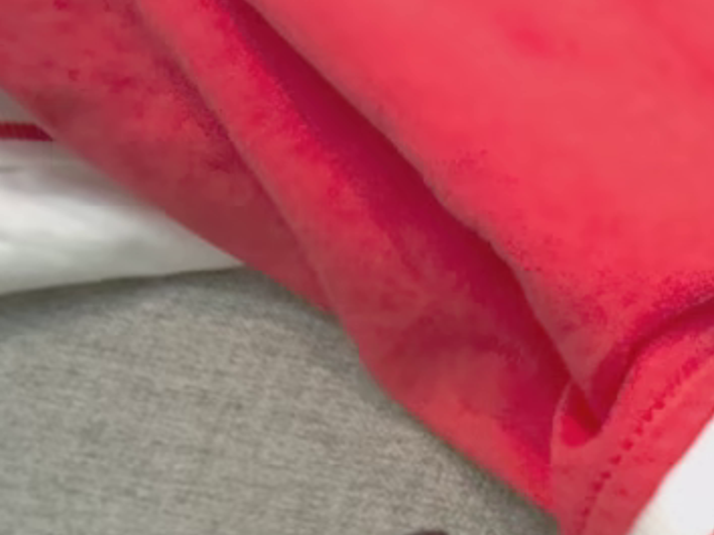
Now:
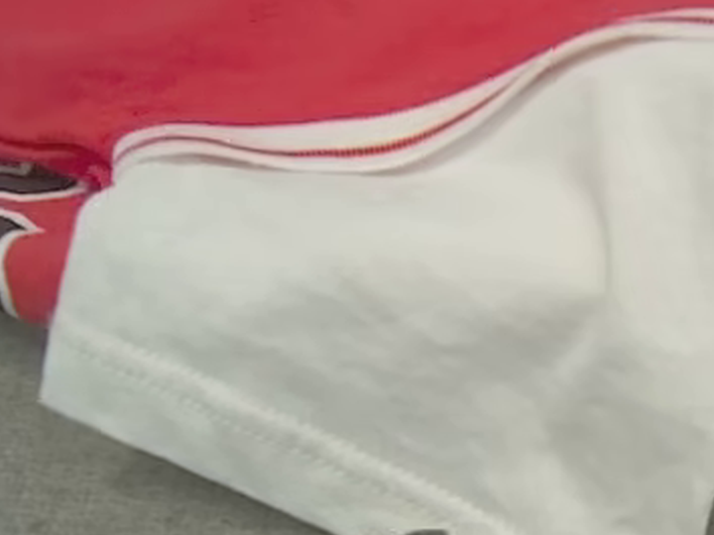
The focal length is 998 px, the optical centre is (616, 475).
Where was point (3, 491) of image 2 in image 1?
out of view
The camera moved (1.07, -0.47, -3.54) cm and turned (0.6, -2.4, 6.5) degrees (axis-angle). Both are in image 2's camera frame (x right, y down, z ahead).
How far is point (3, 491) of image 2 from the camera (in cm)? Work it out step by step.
Match in image 1: out of view, so can't triangulate
Estimated depth: about 20.2 cm
